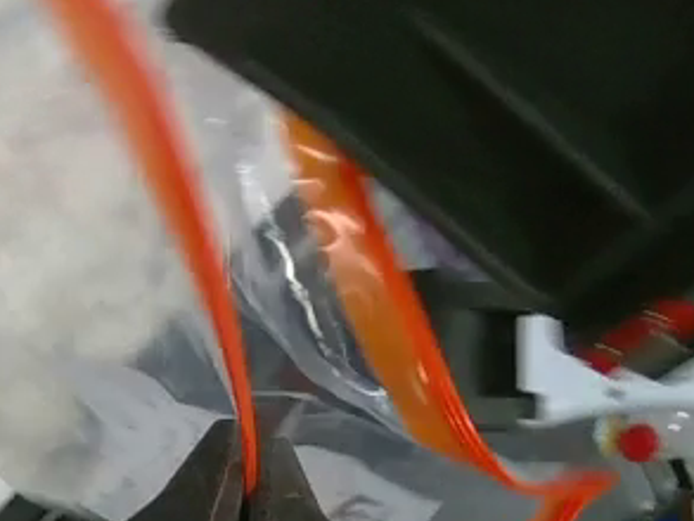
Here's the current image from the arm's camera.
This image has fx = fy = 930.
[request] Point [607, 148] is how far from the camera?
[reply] 14.8 cm
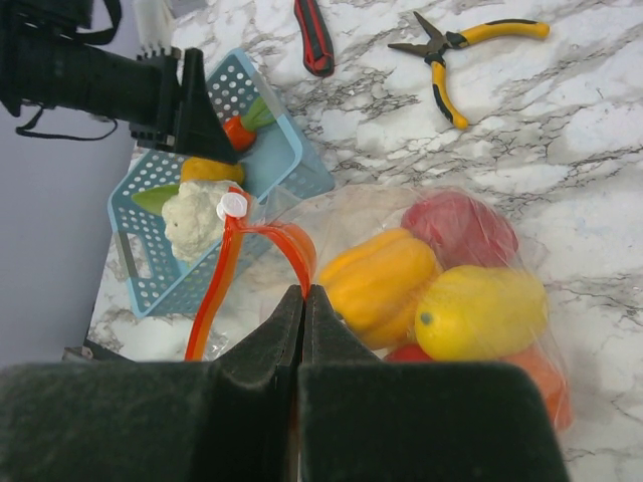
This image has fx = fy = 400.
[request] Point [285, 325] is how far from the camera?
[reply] 10.4 cm
